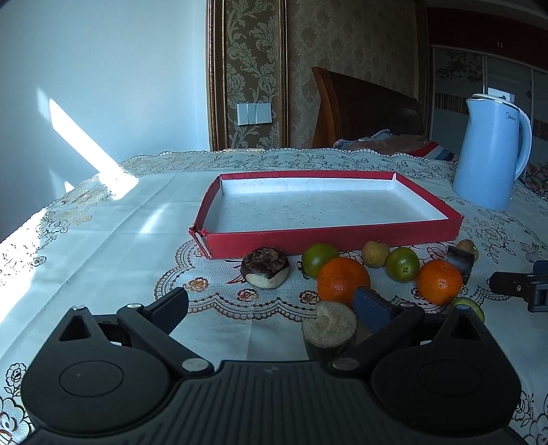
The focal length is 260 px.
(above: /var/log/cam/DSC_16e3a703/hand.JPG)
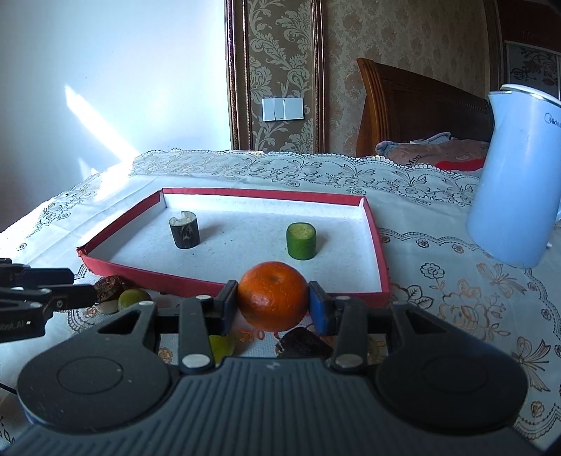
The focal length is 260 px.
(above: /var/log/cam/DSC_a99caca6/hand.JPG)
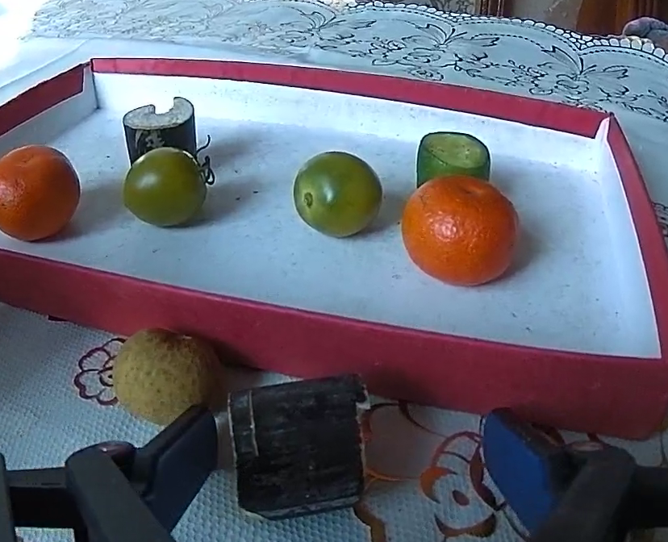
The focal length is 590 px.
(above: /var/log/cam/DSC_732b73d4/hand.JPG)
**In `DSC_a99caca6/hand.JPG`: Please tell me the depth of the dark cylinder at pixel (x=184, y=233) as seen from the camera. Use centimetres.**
The depth is 29.3 centimetres.

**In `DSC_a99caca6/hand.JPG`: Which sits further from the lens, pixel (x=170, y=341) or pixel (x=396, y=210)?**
Farther: pixel (x=396, y=210)

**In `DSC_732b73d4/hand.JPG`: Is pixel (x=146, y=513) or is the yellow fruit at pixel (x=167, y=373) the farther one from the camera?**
The yellow fruit at pixel (x=167, y=373) sits farther back.

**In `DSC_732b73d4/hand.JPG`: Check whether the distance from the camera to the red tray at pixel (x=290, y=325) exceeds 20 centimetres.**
No.

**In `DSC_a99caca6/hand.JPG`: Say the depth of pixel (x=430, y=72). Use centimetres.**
About 124.7 centimetres from the camera.

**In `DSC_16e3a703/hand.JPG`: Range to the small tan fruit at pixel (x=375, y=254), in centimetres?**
Somewhere near 22.7 centimetres.

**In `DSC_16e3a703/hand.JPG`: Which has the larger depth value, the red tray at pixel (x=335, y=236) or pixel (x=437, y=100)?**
That would be pixel (x=437, y=100).

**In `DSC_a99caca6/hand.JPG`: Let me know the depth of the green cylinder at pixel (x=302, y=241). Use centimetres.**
It's about 26.4 centimetres away.

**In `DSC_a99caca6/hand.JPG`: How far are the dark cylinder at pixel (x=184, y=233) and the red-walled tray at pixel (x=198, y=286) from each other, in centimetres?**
Around 10.2 centimetres, point to point.

